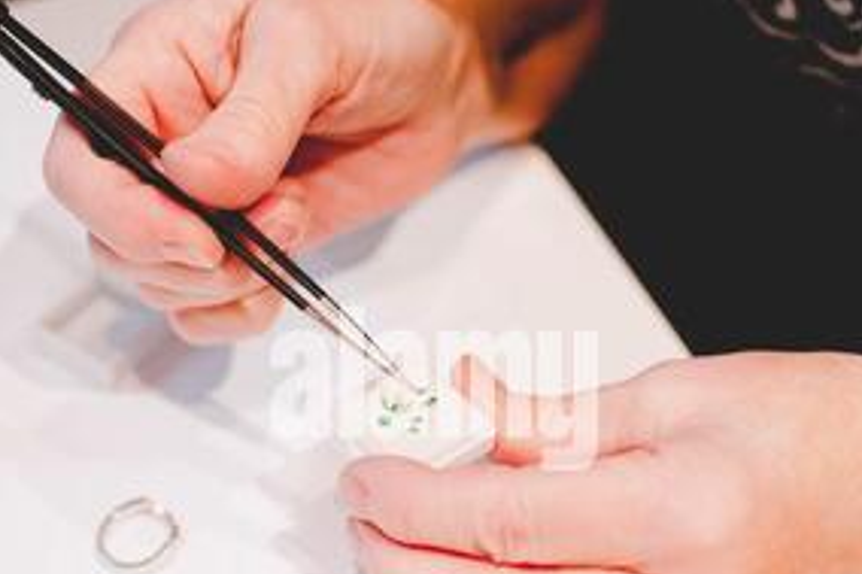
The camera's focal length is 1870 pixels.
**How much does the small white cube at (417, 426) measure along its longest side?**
about 3.7 cm

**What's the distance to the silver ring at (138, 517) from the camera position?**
about 46.1 cm

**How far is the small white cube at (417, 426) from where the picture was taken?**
about 45.5 cm

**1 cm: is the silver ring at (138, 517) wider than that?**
yes

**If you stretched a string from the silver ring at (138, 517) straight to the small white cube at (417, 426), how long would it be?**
about 7.3 cm

